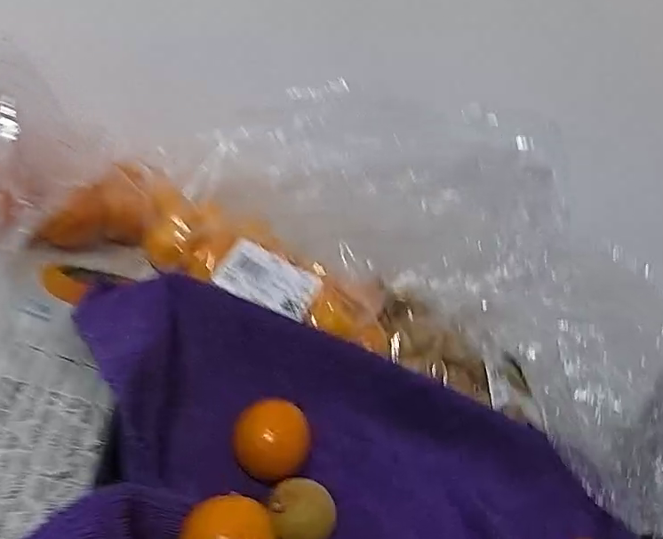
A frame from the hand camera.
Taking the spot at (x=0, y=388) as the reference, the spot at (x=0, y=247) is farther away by 1.8 inches.
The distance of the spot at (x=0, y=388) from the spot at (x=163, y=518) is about 3.7 inches.
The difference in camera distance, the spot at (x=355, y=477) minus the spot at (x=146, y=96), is -5.3 inches.
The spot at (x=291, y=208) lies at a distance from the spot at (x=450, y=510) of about 8.3 inches.
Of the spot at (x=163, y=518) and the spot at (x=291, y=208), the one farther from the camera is the spot at (x=291, y=208).
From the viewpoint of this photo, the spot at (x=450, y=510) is 10.4 inches away.
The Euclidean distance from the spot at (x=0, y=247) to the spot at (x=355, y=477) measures 8.1 inches.
